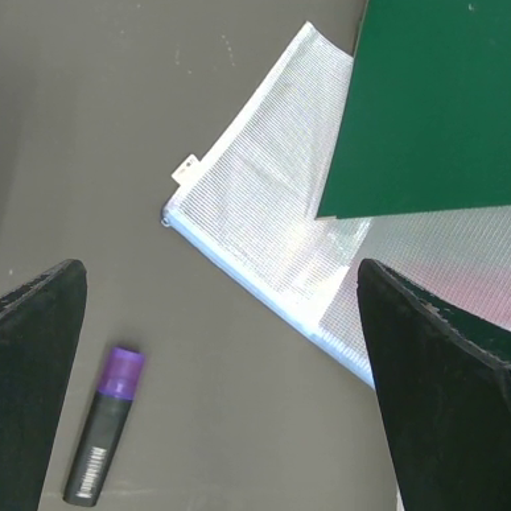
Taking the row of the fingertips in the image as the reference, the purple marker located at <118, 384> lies below it.
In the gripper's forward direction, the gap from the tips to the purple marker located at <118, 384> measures 0.052 m.
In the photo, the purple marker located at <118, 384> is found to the left of the gripper.
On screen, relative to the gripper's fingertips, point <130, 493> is lower.
